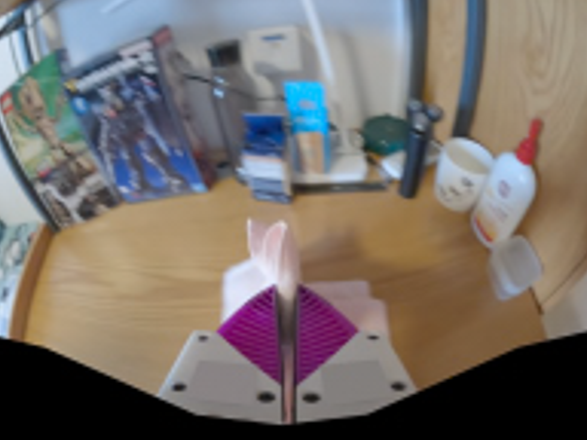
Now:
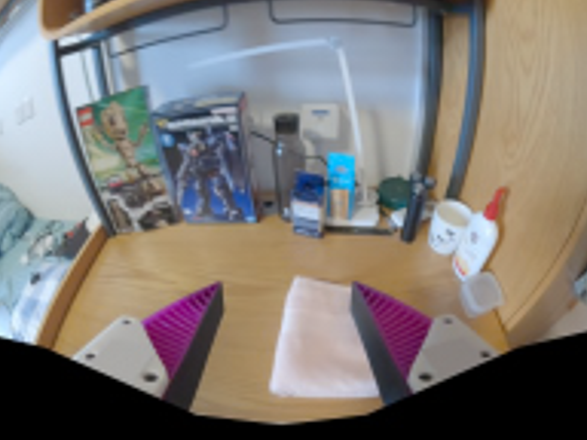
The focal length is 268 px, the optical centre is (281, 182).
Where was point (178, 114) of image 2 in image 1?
[86, 69]
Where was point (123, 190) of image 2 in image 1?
[53, 178]
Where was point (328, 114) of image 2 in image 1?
[285, 40]
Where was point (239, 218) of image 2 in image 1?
[185, 188]
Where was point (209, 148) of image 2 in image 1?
[127, 103]
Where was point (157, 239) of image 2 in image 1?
[100, 229]
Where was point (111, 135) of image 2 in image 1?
[30, 116]
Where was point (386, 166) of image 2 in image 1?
[369, 102]
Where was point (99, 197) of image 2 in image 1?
[34, 190]
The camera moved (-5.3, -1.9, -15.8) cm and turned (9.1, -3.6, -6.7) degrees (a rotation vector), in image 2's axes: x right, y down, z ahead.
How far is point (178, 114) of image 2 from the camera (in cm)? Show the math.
Match in image 1: (86, 69)
Lens distortion: too large to triangulate
Depth by eye: about 49.7 cm
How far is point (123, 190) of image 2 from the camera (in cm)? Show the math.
Match in image 1: (53, 178)
Lens distortion: too large to triangulate
Depth by eye: about 59.2 cm
